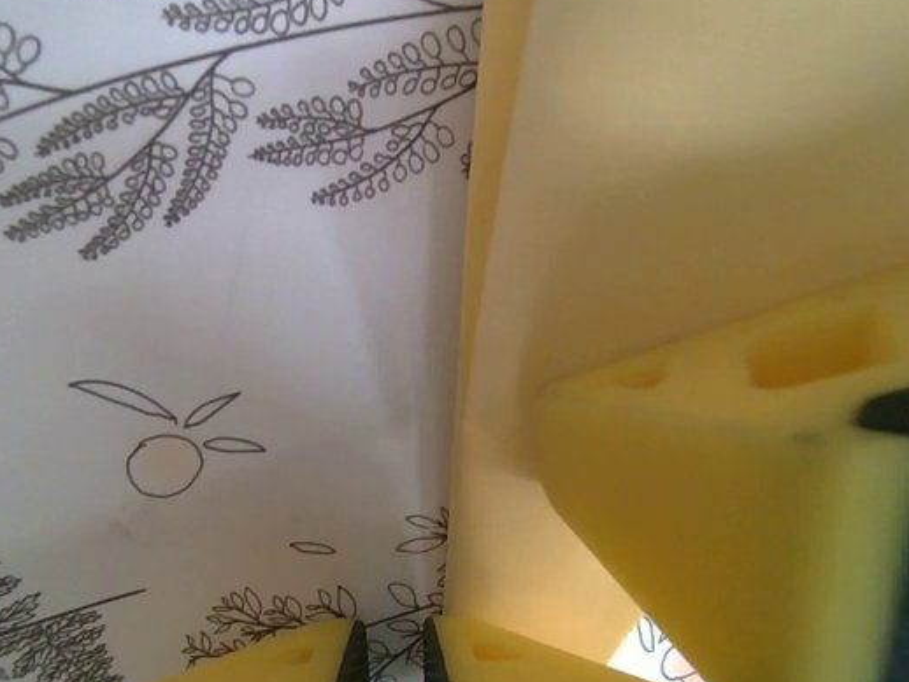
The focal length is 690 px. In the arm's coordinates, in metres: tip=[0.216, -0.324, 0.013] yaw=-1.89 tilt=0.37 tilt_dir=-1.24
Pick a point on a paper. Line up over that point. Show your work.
Paper: pixel (692, 202)
Where the gripper would land: (392, 642)
Gap right in the image ≈ 0.033 m
Gap up in the image ≈ 0.058 m
Image right, in the arm's axes = (cos(yaw), sin(yaw)) = (cos(-1.89), sin(-1.89)) = (-0.314, -0.949)
Image up, in the arm's axes = (-sin(yaw), cos(yaw)) = (0.949, -0.314)
Move = gap right × image right + gap up × image up = 0.033 × (-0.314, -0.949) + 0.058 × (0.949, -0.314) = (0.045, -0.050) m
Target = tip + move = (0.216, -0.324) + (0.045, -0.050) = (0.261, -0.374) m
Distance to move = √(0.045² + (-0.050)²) = 0.067 m
Lined up before moving (within 0.02 m)? 0.067 ≥ 0.02, so no
